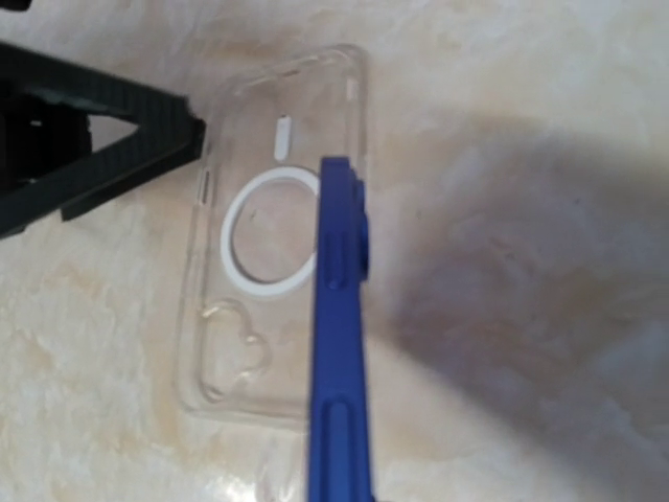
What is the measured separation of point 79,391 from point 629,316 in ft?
0.817

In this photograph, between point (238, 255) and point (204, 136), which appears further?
point (204, 136)

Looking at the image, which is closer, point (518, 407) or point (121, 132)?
point (518, 407)

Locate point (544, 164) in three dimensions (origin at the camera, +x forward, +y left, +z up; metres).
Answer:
(0.170, -0.072, 0.029)

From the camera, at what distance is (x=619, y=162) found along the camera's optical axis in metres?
0.158

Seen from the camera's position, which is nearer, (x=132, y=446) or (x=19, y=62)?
(x=19, y=62)

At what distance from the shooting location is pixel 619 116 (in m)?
0.161

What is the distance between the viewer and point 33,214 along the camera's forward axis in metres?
0.141

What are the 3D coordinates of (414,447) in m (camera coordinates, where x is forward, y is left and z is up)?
(0.169, -0.028, -0.064)

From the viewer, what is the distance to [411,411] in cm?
17.2

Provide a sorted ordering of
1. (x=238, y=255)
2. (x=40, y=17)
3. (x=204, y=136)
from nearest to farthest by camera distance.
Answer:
(x=238, y=255) < (x=204, y=136) < (x=40, y=17)

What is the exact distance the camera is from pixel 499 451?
0.510 feet

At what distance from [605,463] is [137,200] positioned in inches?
9.35

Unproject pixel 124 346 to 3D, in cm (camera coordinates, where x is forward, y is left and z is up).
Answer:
(24.5, 9.8, -4.6)

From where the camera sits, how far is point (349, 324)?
3.11 inches

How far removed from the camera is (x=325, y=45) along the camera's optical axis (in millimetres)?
229

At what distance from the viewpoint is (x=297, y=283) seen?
0.675 ft

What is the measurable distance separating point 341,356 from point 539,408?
0.107 metres

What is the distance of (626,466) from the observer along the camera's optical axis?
0.136 meters

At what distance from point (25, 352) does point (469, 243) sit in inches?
10.22

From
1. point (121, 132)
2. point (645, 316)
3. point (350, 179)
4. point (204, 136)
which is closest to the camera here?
point (350, 179)

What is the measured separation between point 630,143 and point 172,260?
0.638ft

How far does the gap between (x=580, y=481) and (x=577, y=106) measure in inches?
4.77
